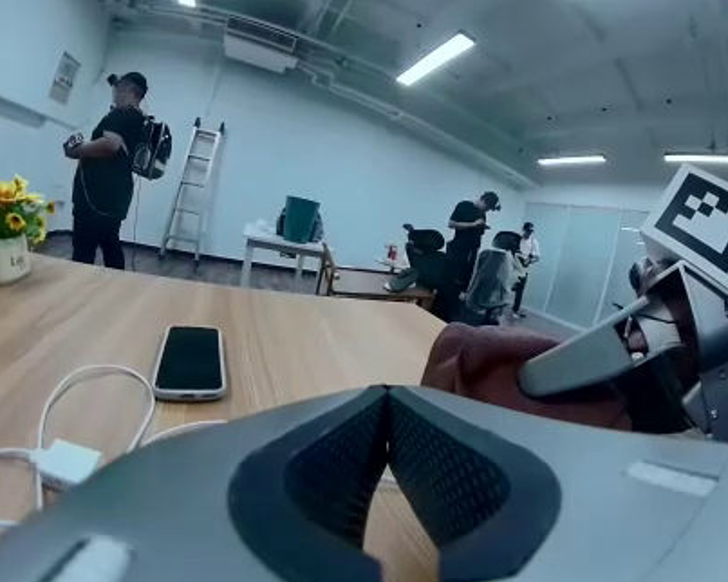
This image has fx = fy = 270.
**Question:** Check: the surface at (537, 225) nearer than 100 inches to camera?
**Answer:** no

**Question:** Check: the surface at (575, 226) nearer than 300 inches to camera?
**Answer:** yes

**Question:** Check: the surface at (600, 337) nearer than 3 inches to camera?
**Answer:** no

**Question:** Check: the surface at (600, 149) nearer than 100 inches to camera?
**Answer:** no

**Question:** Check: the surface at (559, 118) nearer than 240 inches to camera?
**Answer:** yes

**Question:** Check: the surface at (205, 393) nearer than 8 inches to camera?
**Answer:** no

